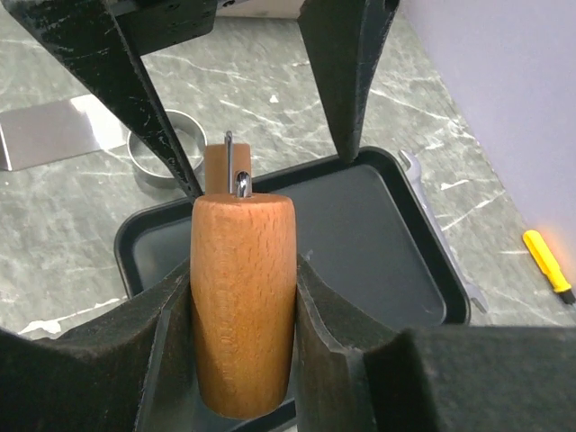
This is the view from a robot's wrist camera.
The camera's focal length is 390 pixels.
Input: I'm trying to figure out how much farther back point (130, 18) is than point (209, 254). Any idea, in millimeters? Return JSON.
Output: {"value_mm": 37}
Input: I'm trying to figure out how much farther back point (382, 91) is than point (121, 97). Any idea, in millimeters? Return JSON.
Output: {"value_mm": 430}
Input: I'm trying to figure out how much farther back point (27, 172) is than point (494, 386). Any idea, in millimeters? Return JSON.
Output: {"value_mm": 354}
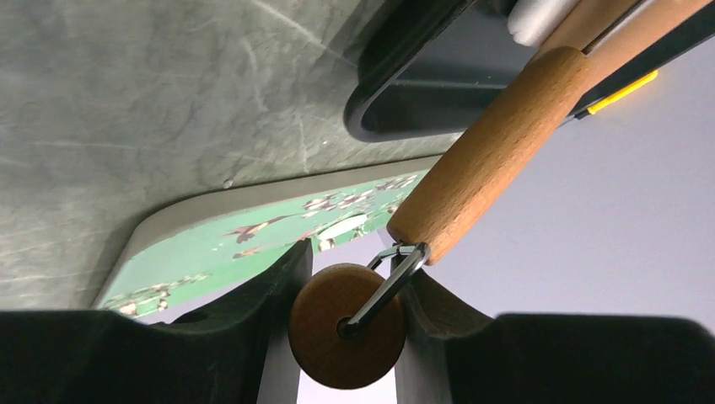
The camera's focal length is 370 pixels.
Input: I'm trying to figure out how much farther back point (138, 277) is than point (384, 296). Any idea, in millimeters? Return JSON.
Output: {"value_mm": 208}
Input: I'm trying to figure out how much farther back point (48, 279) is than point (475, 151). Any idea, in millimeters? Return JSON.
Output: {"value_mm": 101}
